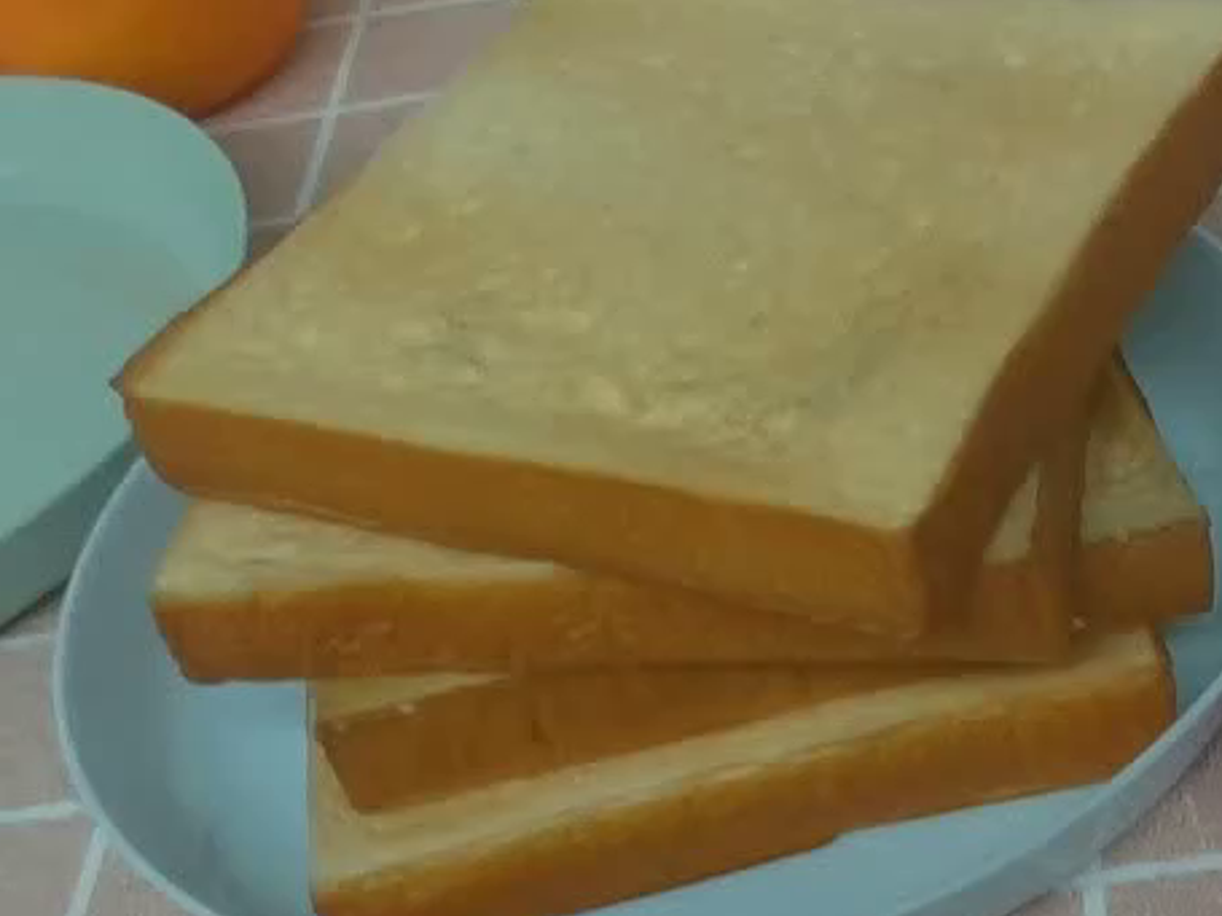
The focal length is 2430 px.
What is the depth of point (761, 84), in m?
0.393
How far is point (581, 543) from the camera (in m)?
0.332
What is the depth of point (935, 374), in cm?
33.5
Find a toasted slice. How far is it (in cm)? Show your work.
Location: (500, 858)
Edge pixels: (314, 868), (1152, 736)
Size in pixels = √((1152 - 314)² + (868 - 736)²) = 848 px
Real size ≈ 12.6 cm
Distance = focal length · real size / size in pixels = 2430 · 12.6 / 848 = 36.1 cm
